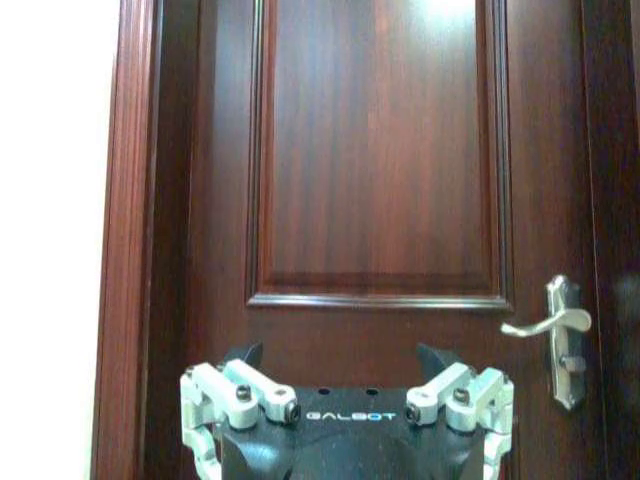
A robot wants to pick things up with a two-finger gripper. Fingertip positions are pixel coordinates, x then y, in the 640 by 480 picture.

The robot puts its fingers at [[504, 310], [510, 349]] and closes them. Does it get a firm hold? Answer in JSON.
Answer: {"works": false, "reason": "off_balance"}

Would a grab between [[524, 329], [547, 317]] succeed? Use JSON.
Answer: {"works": false, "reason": "too_narrow"}

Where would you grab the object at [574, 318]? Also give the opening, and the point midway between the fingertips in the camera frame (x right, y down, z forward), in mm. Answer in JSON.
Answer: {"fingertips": [[534, 307], [538, 339]], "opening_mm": 35, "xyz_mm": [317, 92, 485]}

